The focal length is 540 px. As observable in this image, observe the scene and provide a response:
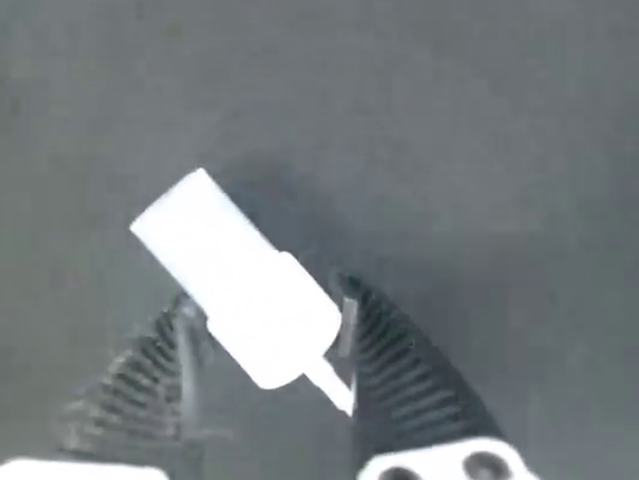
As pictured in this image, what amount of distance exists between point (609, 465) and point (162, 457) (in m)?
0.13

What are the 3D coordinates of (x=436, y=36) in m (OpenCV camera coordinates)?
(0.022, -0.039, 0.103)

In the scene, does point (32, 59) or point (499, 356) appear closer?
point (32, 59)

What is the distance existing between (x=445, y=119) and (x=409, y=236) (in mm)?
27

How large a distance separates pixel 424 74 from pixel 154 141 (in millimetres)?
56

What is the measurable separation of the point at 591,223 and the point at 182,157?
3.58 inches

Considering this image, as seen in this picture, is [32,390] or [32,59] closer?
[32,59]

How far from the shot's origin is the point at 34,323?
130mm

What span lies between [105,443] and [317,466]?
8.4cm

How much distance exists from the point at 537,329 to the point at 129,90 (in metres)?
0.11

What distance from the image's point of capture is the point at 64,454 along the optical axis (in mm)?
80

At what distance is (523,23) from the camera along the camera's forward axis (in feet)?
0.34

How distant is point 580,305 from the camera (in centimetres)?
13.2

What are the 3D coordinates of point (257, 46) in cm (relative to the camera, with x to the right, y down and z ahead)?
(-1.2, -3.7, 10.3)

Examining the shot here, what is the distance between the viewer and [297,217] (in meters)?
0.12

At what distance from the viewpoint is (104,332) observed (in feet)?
0.43

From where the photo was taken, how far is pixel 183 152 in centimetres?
11.2

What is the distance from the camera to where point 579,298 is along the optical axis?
0.13m

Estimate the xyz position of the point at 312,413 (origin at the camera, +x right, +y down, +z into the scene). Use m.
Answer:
(-0.002, 0.046, 0.145)

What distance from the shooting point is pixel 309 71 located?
4.14 inches
